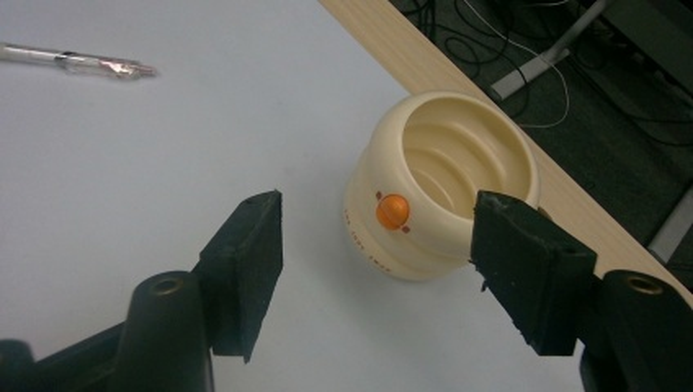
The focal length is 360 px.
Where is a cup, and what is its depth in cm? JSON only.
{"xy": [447, 151], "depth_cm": 24.2}
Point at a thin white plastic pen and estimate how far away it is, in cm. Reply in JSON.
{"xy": [126, 69], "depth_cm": 27.6}
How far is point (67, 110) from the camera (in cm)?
25.4
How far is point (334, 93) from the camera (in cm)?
31.7
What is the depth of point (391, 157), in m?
0.185
